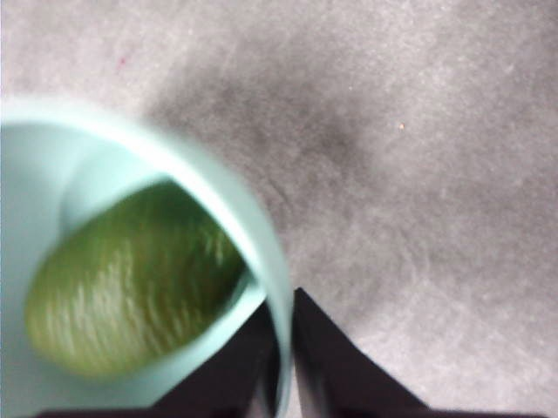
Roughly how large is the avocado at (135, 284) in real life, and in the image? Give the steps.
Real span ≈ 5.7 cm
Edges: (40, 353), (217, 225)
Apparent span = sqrt((217 - 40)^2 + (353 - 225)^2) = 218 px
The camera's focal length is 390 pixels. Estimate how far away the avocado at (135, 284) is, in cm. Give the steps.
Distance = focal length * real span / apparent span = 390 * 5.7 / 218 = 10.2 cm
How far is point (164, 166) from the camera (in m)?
0.123
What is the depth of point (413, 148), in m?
0.132
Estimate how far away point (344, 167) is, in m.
0.139
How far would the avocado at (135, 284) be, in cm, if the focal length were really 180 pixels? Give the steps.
Distance = focal length * real span / apparent span = 180 * 5.7 / 218 = 4.7 cm
